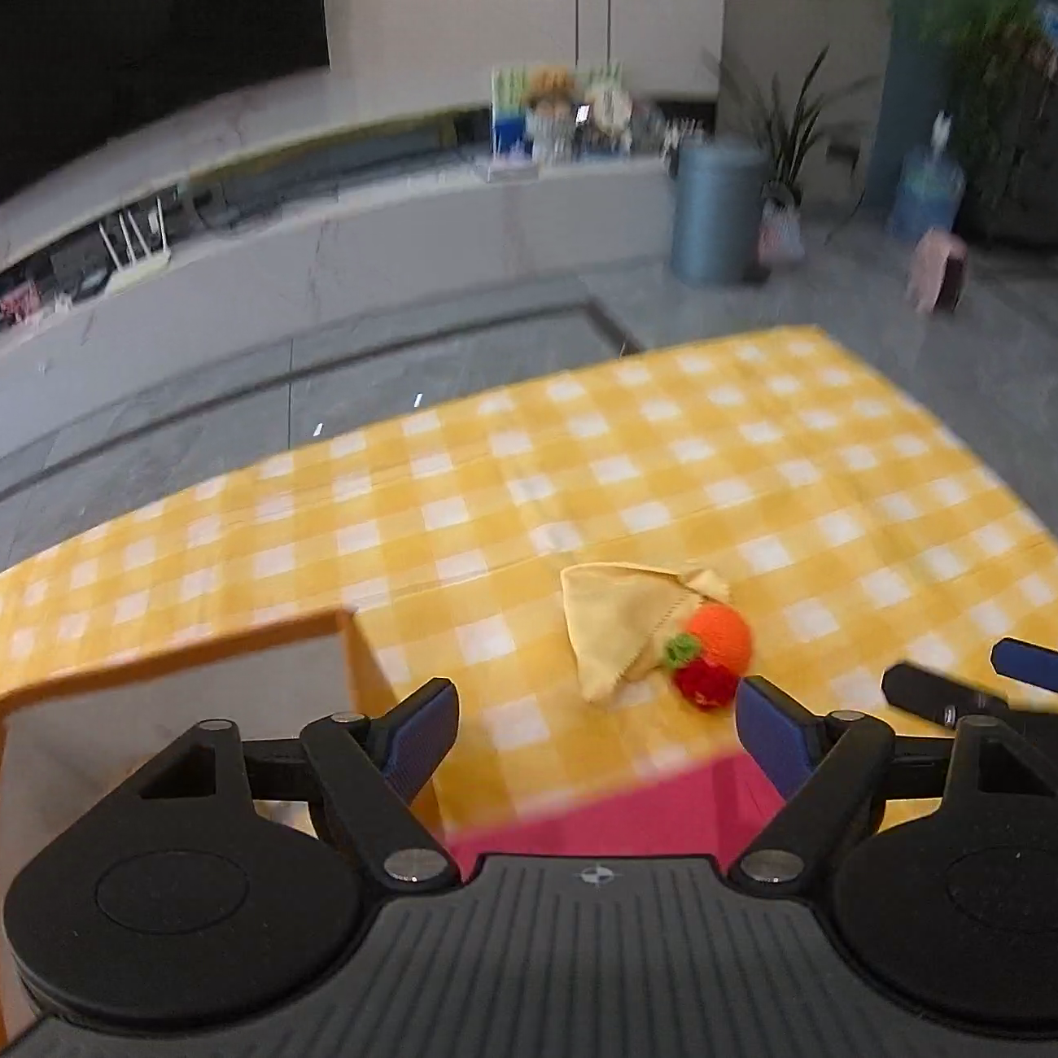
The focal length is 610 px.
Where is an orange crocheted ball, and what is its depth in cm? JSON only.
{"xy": [722, 630], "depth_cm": 29.3}
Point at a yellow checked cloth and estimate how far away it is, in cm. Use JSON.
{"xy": [762, 461], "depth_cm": 42.0}
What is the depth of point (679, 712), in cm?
29.5
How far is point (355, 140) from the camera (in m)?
1.228
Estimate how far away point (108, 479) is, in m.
0.992
